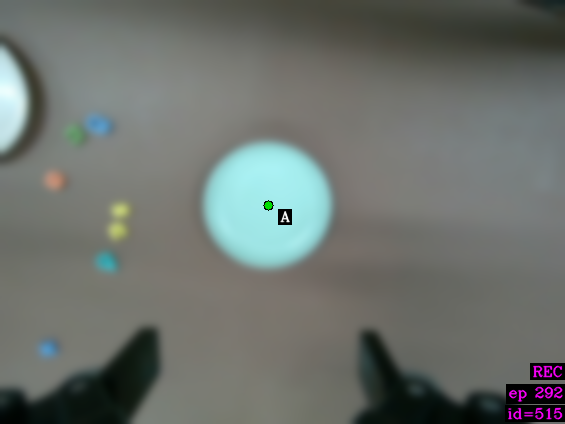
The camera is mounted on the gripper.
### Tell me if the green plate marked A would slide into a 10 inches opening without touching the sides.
yes

